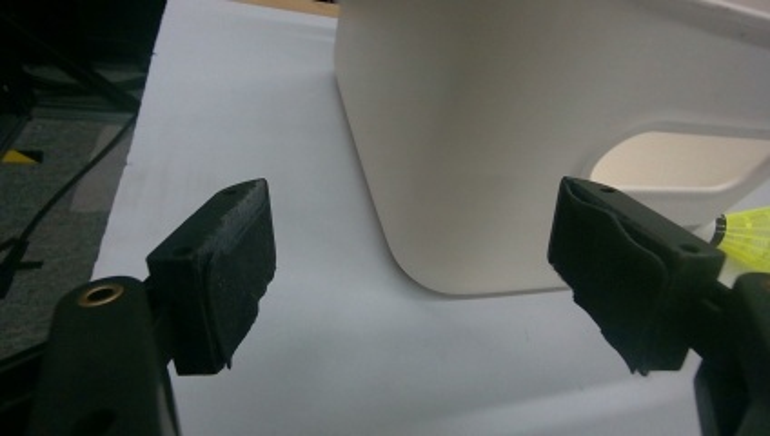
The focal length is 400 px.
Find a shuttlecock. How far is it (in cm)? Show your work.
Location: (741, 227)
Endpoints: (740, 211), (740, 262)
Size in the image = 262 - 211 = 51 px
Actual size ~ 3.5 cm
Depth = focal length * actual size / size in the image = 400 * 3.5 / 51 = 27.5 cm
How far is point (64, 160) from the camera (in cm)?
104.1
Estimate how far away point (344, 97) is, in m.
0.287
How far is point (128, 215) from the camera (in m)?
0.188
